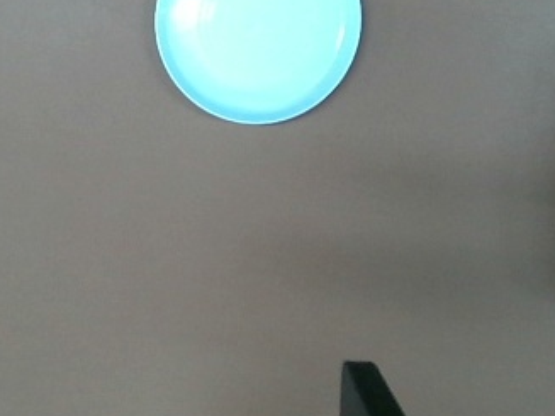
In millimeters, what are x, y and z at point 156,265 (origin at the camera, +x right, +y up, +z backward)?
(-120, -57, -650)

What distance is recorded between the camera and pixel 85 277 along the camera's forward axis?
650mm

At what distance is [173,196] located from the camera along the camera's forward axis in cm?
63.6

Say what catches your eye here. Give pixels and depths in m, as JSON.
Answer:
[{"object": "light blue plate", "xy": [260, 17], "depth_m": 0.596}]

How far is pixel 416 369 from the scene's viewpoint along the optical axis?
2.228 ft

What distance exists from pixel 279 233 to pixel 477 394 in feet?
0.819

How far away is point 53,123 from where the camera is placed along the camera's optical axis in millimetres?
617

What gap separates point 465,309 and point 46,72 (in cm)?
46.4

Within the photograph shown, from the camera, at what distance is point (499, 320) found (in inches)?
26.41

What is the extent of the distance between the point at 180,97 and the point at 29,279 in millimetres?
241

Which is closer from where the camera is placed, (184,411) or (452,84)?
(452,84)

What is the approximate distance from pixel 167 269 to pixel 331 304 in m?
0.164

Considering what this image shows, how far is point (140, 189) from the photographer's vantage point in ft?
2.077

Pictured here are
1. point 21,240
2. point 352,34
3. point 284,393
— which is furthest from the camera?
point 284,393

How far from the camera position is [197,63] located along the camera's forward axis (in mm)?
602

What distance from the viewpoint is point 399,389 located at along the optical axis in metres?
0.683

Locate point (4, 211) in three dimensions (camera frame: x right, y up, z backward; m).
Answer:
(-0.274, -0.005, -0.634)

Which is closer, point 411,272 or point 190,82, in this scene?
point 190,82
